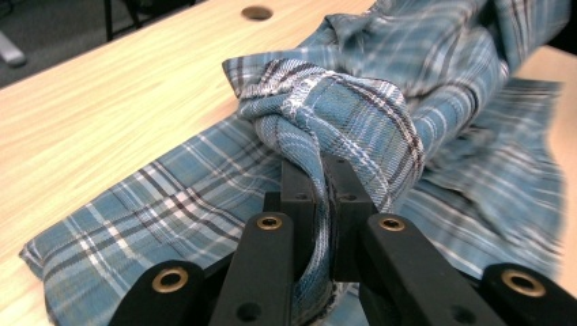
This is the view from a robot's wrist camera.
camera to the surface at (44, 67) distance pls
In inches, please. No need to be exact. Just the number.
51
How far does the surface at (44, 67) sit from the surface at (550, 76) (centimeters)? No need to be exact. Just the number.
172
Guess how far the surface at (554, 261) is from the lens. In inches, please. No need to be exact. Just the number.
9
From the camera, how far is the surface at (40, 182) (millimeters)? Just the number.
257
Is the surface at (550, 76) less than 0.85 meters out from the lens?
Yes
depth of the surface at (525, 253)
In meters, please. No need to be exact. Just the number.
0.23
